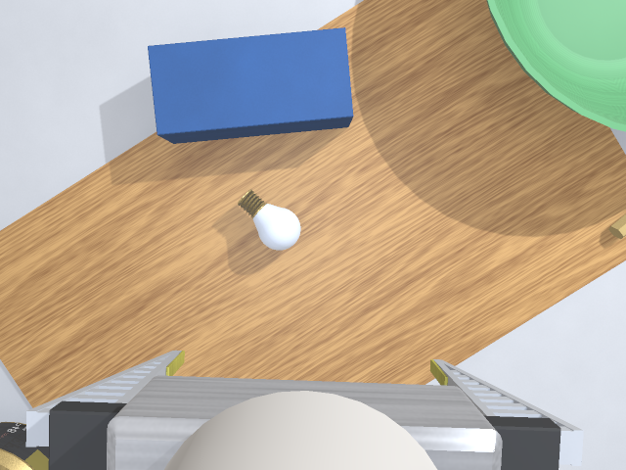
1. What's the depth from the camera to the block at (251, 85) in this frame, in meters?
It's roughly 0.228 meters from the lens.
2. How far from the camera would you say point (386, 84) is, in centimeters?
It's about 25.8 centimeters away.
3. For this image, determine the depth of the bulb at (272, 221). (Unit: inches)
The bulb at (272, 221) sits about 9.4 inches away.
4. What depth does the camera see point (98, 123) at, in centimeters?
About 25.9 centimeters from the camera.
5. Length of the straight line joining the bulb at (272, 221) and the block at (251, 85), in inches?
About 2.8 inches, straight-line.
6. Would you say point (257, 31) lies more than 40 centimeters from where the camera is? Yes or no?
no
